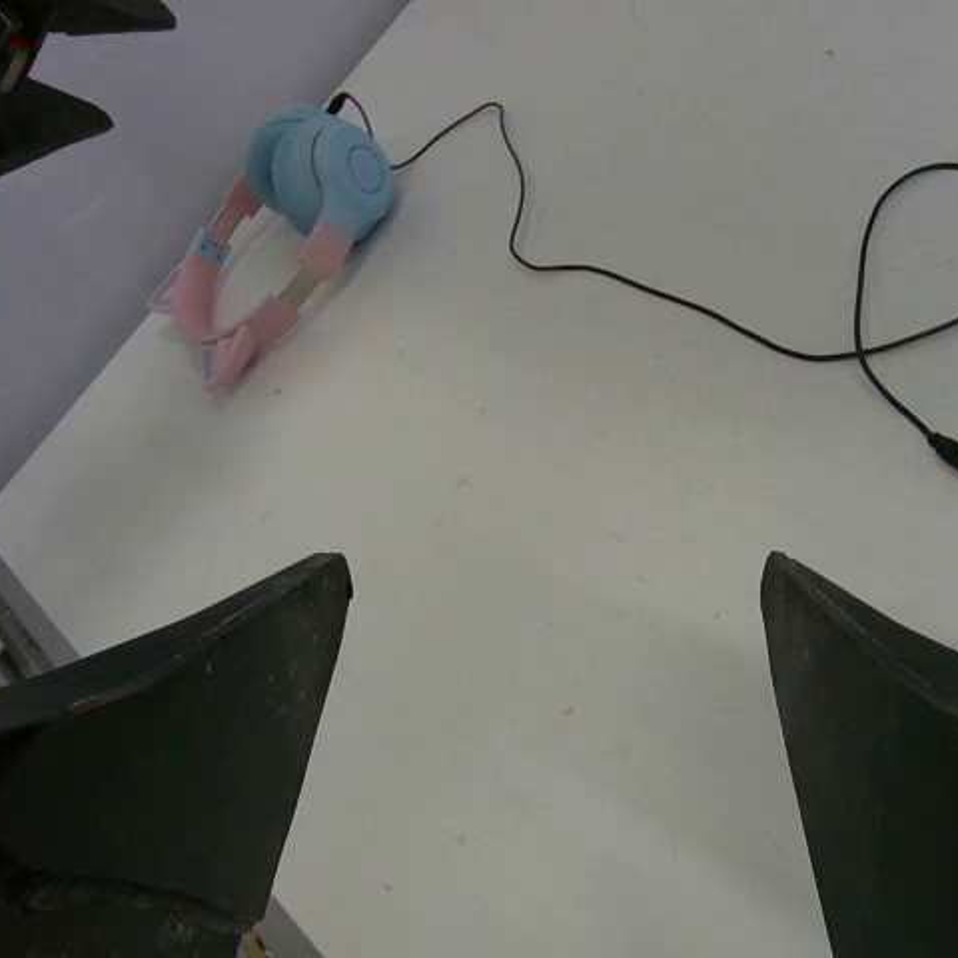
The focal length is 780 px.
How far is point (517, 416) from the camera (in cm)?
42.0
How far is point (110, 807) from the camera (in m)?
0.076
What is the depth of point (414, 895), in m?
0.311
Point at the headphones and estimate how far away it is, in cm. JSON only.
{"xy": [316, 168], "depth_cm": 52.8}
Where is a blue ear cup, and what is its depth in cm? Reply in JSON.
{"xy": [272, 130], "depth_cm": 56.6}
